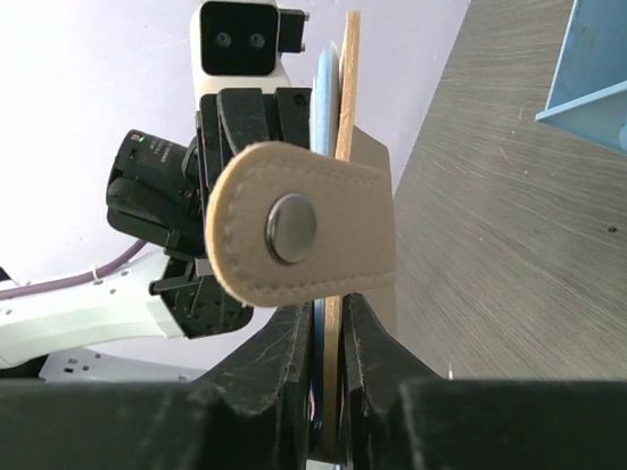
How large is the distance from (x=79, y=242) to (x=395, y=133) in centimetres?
49.8

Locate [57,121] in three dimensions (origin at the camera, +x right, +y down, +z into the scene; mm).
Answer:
(-350, -156, 692)

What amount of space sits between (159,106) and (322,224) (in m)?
0.67

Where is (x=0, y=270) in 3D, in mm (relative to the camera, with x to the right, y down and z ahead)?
(-285, 32, 459)

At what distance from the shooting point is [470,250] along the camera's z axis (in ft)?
1.49

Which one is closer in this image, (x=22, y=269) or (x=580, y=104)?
(x=580, y=104)

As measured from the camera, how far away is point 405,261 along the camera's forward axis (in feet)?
1.94

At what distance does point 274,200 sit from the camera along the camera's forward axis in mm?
77

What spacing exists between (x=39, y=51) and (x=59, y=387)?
0.76 meters

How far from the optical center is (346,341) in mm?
104

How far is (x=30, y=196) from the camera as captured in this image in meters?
0.72

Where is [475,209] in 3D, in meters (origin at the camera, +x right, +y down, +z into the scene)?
(0.156, -0.024, 0.467)

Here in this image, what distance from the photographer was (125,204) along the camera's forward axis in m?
0.33

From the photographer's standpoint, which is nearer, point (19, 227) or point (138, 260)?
point (138, 260)

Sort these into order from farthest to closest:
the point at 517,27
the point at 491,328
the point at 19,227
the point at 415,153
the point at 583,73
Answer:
1. the point at 19,227
2. the point at 415,153
3. the point at 517,27
4. the point at 491,328
5. the point at 583,73

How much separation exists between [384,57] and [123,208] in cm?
49.9

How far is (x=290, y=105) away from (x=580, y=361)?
0.753ft

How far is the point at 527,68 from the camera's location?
0.45 meters

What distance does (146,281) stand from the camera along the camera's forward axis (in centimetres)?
38.1

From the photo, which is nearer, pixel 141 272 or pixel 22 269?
pixel 141 272

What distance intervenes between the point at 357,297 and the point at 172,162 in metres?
0.23

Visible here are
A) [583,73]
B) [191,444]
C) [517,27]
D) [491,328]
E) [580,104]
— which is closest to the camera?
[191,444]

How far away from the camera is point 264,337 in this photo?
0.10 meters
